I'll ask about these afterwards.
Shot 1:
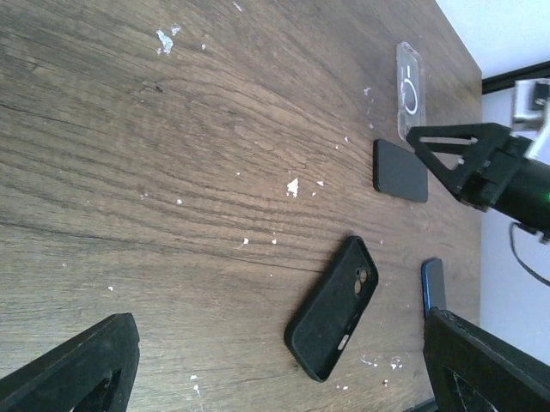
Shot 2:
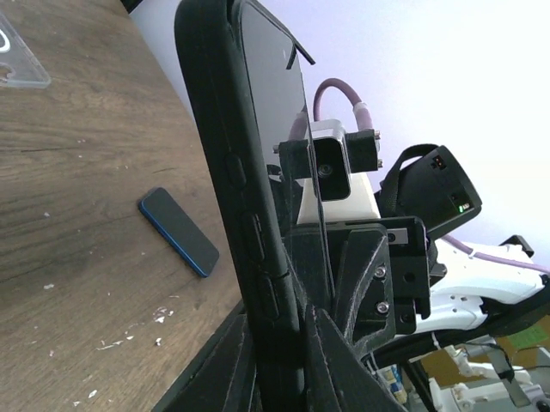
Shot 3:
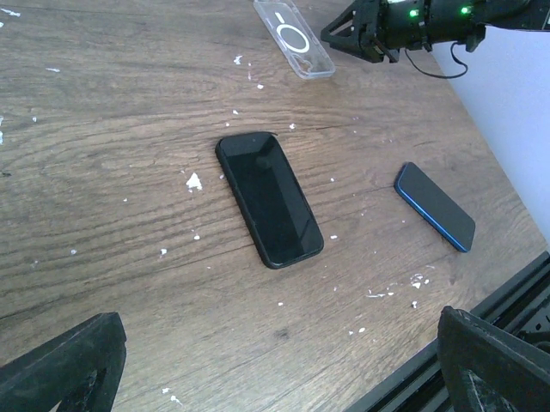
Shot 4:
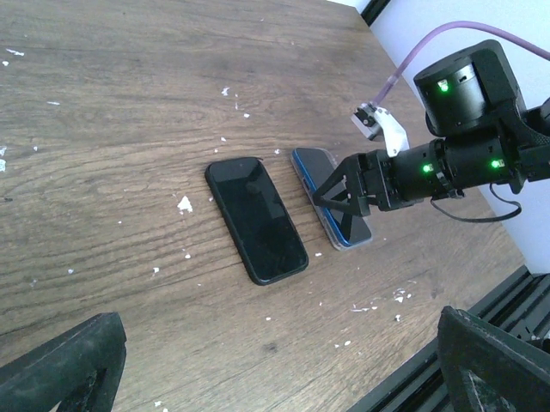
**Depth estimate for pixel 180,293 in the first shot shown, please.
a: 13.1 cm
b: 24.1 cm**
b

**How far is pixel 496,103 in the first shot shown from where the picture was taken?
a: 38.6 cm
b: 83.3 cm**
b

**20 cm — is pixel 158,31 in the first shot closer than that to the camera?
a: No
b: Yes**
a

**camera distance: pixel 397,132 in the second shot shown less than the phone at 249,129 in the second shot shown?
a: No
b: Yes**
a

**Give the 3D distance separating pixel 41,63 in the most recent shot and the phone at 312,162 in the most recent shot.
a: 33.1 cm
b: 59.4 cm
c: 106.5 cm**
a

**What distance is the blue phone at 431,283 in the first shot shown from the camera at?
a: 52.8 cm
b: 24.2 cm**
a

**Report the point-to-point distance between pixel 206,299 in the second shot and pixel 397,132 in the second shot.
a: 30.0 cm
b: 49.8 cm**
b

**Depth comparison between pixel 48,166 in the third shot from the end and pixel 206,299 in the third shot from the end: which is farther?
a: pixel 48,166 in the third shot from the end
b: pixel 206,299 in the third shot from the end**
b

